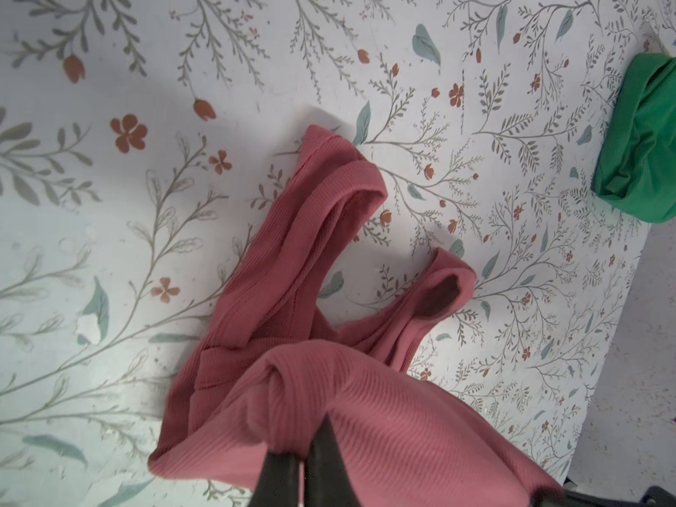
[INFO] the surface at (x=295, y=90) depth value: 0.17 meters
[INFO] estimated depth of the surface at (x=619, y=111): 0.36 meters
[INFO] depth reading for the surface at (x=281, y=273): 0.17 meters
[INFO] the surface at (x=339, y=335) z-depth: 0.22 meters
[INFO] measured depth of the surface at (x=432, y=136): 0.23 meters
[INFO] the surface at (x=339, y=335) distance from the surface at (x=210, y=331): 0.09 meters
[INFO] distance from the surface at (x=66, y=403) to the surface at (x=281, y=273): 0.13 meters
